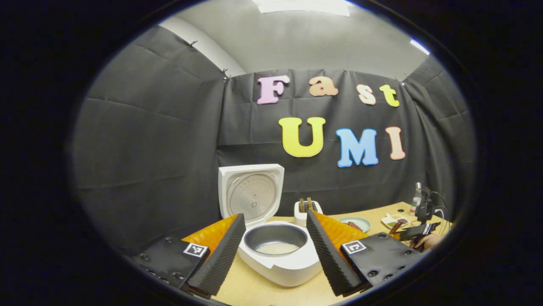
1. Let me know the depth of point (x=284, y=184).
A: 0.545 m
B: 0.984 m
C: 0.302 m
B
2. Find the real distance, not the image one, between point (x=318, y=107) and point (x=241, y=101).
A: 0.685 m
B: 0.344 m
A
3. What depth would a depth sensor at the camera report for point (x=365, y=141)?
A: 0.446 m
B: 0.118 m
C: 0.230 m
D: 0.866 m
D
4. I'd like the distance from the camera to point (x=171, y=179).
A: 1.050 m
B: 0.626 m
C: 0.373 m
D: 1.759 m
B
